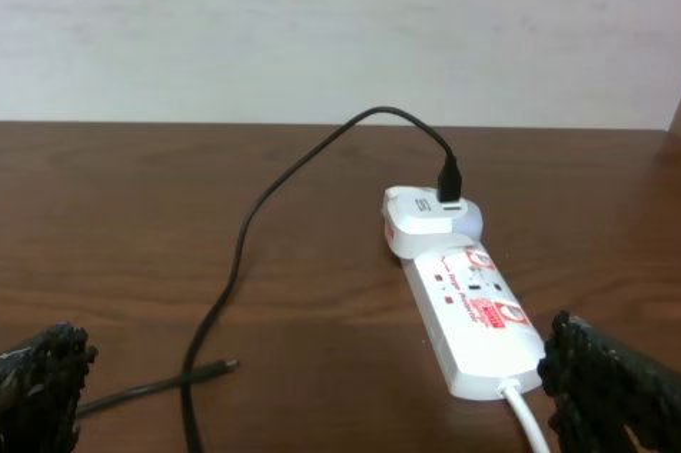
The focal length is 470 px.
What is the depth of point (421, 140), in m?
0.585
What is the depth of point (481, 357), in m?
0.272
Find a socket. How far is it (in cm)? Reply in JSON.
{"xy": [471, 317], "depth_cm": 29.6}
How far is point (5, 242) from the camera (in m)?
0.386
